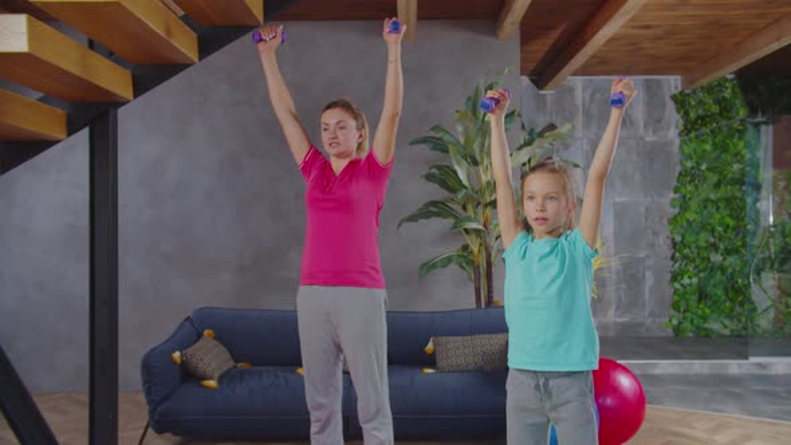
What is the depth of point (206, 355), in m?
3.674
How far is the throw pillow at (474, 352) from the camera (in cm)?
374.2
